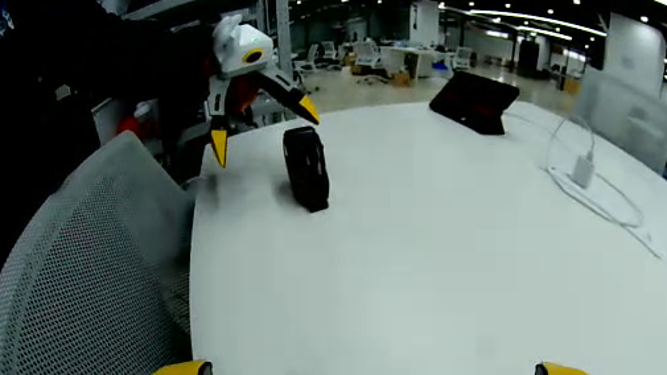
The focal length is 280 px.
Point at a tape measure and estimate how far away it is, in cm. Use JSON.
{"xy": [305, 167], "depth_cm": 32.0}
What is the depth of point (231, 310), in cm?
22.2
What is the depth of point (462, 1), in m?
4.260
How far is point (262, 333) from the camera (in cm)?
20.8
